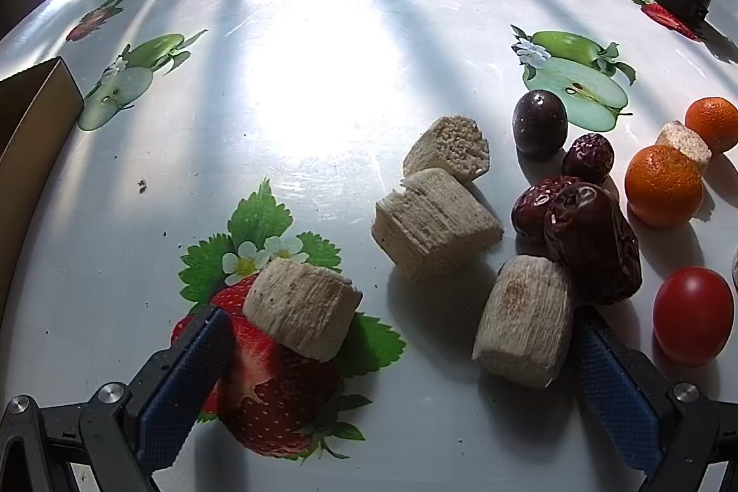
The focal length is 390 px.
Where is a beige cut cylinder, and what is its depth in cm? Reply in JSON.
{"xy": [304, 305], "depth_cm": 9.0}
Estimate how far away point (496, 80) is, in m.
0.179
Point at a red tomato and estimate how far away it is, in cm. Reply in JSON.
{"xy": [694, 309], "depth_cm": 8.8}
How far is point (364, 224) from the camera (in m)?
0.133
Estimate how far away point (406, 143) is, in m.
0.154
